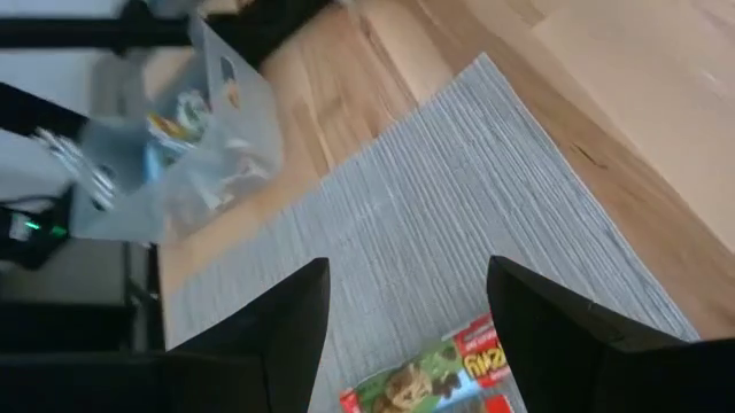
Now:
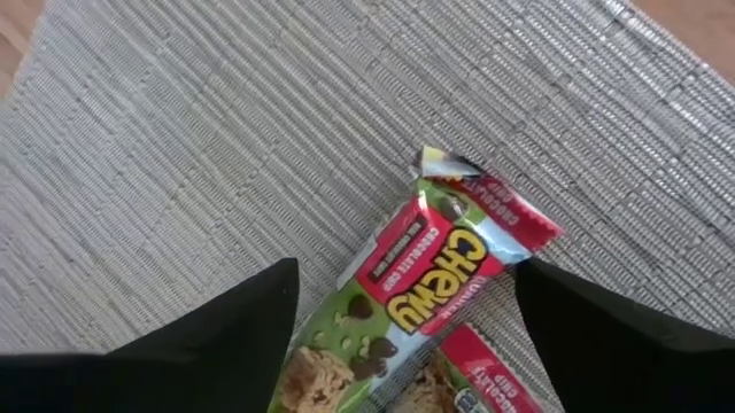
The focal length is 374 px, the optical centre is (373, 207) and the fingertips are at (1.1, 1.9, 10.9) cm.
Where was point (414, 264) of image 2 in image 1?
[486, 341]
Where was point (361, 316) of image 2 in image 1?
[448, 358]
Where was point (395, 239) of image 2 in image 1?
[479, 326]
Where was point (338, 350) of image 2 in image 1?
[429, 372]
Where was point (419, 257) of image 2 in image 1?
[489, 339]
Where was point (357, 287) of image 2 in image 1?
[452, 343]
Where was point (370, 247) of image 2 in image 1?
[464, 326]
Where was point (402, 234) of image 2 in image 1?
[483, 325]
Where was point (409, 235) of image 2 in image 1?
[487, 327]
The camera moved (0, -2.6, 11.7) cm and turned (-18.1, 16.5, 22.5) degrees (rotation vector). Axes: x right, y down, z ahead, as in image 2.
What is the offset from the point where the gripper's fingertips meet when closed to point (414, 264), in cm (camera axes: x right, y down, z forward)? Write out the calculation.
Same point in image 1: (486, 341)
Lens distortion: small
With the camera's turn undone = (486, 341) rotated by (18.1, -16.5, -22.5) degrees = (391, 188)
Disparity in y = 188 - 264 = -76 px
Pixels from centre = 188 - 207 = -19 px
Depth = (focal length · move down - pixels from centre · move ahead) / disparity = (374 · (-2.6) - (-19) · 11.7) / (-76) = (-972.4 - (-222.3)) / (-76) = -750.1 / (-76) = 9.9 cm
Right of the camera = (x - centre x) · depth / focal length = (414 - 373) · 9.9 / 374 = 1.1 cm
Down from the camera = (y - centre y) · depth / focal length = (264 - 207) · 9.9 / 374 = 1.5 cm
From the fingertips = (right, down, depth) - fingertips = (1.1, 1.5, 9.9) - (1.1, 1.9, 10.9) = (0.0, -0.4, -1.0) cm
If I closed now, would that point be between the fingertips? yes
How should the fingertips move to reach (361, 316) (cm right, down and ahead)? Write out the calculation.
Same point in image 1: (448, 358)
Lens distortion: small
With the camera's turn undone = (448, 358) rotated by (18.1, -16.5, -22.5) degrees = (365, 216)
Disparity in y = 216 - 316 = -100 px
Pixels from centre = 216 - 207 = 9 px
Depth = (focal length · move down - pixels from centre · move ahead) / disparity = (374 · (-2.6) - 9 · 11.7) / (-100) = (-972.4 - 105.3) / (-100) = -1077.7 / (-100) = 10.8 cm
Right of the camera = (x - centre x) · depth / focal length = (361 - 373) · 10.8 / 374 = -0.3 cm
Down from the camera = (y - centre y) · depth / focal length = (316 - 207) · 10.8 / 374 = 3.1 cm
From the fingertips = (right, down, depth) - fingertips = (-0.3, 3.1, 10.8) - (1.1, 1.9, 10.9) = (-1.4, 1.2, -0.1) cm
If I closed now, would that point be between the fingertips? maybe
